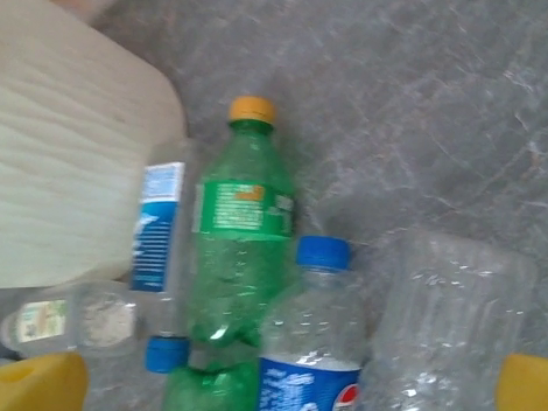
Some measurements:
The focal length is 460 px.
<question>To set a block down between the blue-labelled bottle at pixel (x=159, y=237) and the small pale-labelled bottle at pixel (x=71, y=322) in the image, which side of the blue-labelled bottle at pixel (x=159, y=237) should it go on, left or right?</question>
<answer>Left</answer>
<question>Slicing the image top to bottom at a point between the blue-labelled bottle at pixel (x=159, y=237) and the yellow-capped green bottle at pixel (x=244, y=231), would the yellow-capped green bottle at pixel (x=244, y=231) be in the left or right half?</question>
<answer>Right</answer>
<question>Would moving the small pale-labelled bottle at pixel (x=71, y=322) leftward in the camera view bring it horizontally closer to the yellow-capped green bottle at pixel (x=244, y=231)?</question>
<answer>No</answer>
